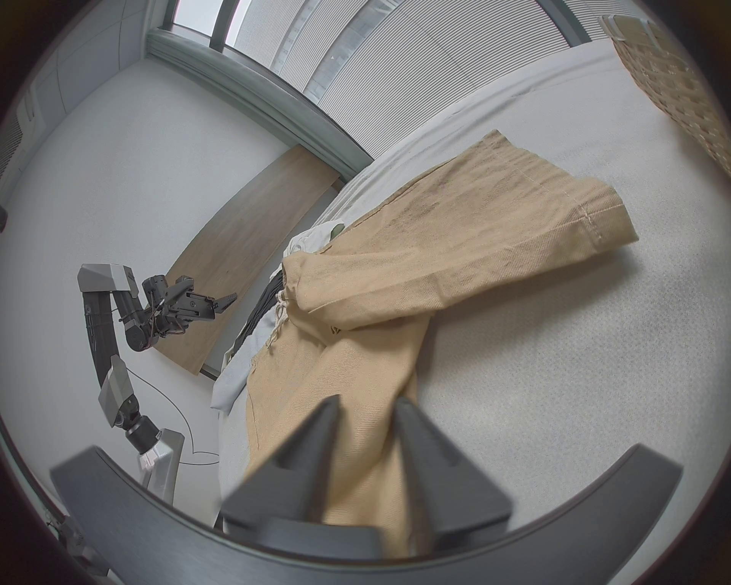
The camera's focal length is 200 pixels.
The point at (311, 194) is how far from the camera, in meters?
Roughly 1.161 m
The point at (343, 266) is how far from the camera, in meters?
Roughly 0.153 m
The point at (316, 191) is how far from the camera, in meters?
Roughly 1.182 m
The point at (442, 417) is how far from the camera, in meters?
Roughly 0.077 m
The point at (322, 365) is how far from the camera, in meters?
Roughly 0.104 m
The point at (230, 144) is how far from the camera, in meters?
Roughly 0.940 m
